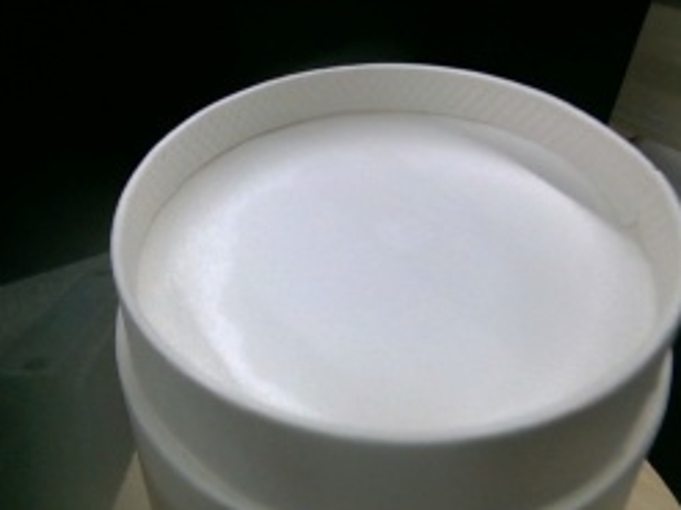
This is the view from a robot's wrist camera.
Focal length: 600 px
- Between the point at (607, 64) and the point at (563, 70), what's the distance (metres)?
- about 0.125 metres
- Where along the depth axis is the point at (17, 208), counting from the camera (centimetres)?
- about 117.6 centimetres
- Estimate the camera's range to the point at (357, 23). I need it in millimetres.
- about 1114 millimetres
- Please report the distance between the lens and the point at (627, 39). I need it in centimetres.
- about 136.7 centimetres
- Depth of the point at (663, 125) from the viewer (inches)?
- about 68.0 inches
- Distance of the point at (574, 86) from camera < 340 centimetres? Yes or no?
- yes
